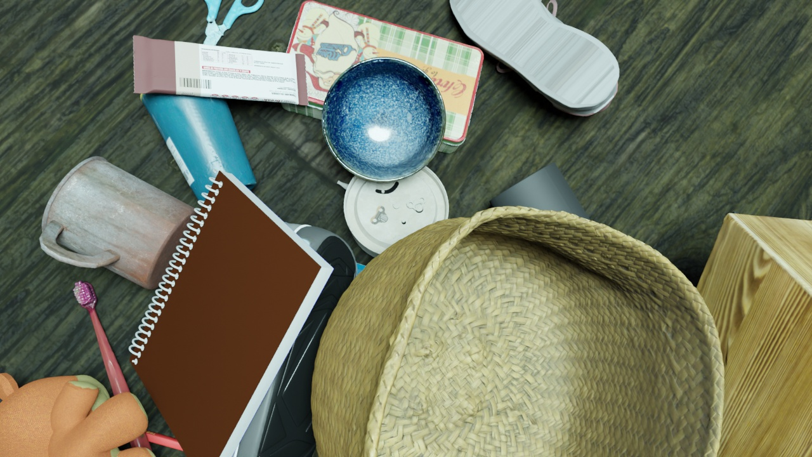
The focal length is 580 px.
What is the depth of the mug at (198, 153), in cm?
57.9
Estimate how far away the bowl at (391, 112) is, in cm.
56.2
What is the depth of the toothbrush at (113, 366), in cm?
55.3
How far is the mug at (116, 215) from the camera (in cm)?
53.4
